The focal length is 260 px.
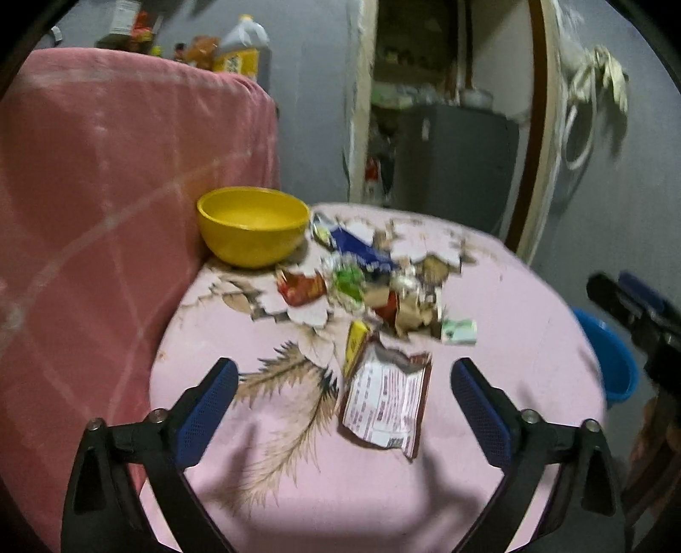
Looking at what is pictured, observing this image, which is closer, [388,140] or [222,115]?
[222,115]

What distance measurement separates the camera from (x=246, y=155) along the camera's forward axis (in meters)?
0.37

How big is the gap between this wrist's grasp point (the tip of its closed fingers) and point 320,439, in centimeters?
6.3

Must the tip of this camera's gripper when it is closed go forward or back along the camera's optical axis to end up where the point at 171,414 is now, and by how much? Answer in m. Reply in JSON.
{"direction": "back", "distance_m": 0.066}

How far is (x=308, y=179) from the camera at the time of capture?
27.49 inches

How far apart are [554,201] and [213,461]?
3.793 ft

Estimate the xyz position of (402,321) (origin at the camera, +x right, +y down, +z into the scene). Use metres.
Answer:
(0.049, 0.028, 0.207)

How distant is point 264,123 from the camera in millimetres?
419

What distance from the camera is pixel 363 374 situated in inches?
5.59

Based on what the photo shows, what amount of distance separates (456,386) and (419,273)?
0.654 ft

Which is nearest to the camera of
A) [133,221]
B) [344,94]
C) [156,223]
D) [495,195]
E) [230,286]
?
[133,221]

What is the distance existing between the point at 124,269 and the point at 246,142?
0.30 meters

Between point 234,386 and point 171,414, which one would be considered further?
point 234,386

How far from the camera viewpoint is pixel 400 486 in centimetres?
11.6

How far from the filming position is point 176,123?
0.17 meters

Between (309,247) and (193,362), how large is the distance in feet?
0.71

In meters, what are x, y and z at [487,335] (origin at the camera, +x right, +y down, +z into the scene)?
(0.138, 0.046, 0.217)

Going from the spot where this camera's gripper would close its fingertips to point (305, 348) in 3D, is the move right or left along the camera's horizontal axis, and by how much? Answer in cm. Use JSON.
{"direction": "left", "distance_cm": 2.6}

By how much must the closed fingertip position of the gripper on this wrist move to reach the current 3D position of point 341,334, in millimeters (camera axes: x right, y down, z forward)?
(0, 4, 75)

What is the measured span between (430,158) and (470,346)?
3.420 feet

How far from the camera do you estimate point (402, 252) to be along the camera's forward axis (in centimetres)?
33.1

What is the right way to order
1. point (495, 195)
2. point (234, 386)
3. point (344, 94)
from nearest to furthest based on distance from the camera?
point (234, 386), point (344, 94), point (495, 195)

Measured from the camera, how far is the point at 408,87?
154.5 centimetres

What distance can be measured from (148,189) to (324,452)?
0.774 feet

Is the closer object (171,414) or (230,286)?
(171,414)

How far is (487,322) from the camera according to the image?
0.23 metres

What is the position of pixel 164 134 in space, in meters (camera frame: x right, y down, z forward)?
(-0.156, -0.133, 0.161)
